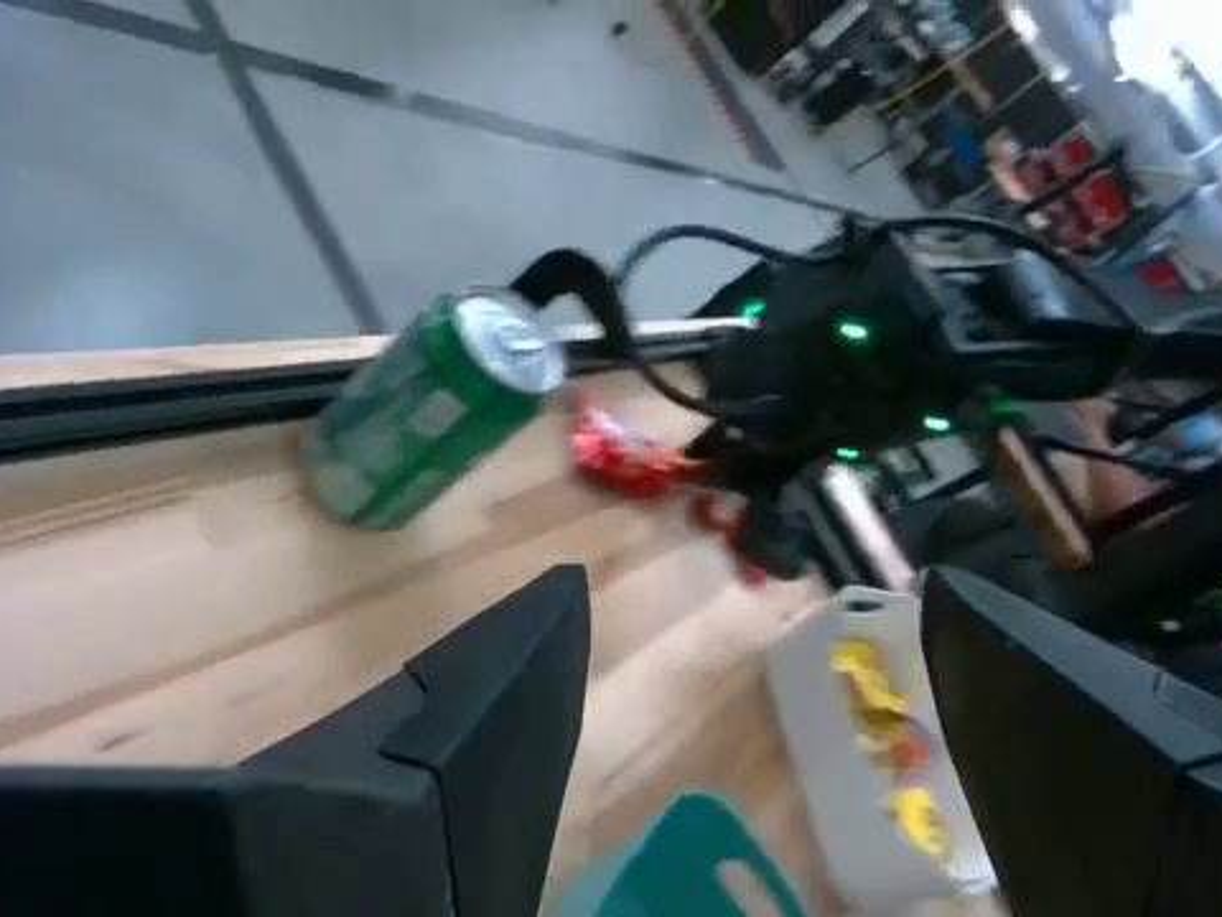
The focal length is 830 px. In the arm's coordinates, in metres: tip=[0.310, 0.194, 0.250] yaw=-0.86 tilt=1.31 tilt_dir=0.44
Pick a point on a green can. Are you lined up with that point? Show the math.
Green can: at (434, 406)
Where the gripper would land, going straight down: below the image
Offset right in the image ≈ 0.000 m
Offset up in the image ≈ 0.193 m
Image right, in the arm's axes = (cos(yaw), sin(yaw)) = (cos(-0.86), sin(-0.86)) = (0.652, -0.758)
Image up, in the arm's axes = (-sin(yaw), cos(yaw)) = (0.758, 0.652)
Move = offset right × image right + offset up × image up = 0.000 × (0.652, -0.758) + 0.193 × (0.758, 0.652) = (0.146, 0.126) m
New position = tip + move = (0.310, 0.194) + (0.146, 0.126) = (0.456, 0.320) m
Length of the move = √(0.146² + 0.126²) = 0.193 m
Lined up (within 0.02 m)? 0.193 ≥ 0.02, so no
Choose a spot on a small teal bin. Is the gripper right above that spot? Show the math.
Small teal bin: at (653, 880)
Where the gripper would land, going straight down: below the image
Offset right in the image ≈ 0.197 m
Offset up in the image ≈ 0.088 m
Image right, in the arm's axes = (cos(yaw), sin(yaw)) = (cos(-0.86), sin(-0.86)) = (0.652, -0.758)
Image up, in the arm's axes = (-sin(yaw), cos(yaw)) = (0.758, 0.652)
Move = offset right × image right + offset up × image up = 0.197 × (0.652, -0.758) + 0.088 × (0.758, 0.652) = (0.195, -0.092) m
New position = tip + move = (0.310, 0.194) + (0.195, -0.092) = (0.505, 0.102) m
Length of the move = √(0.195² + (-0.092)²) = 0.216 m
Lined up (within 0.02 m)? 0.216 ≥ 0.02, so no
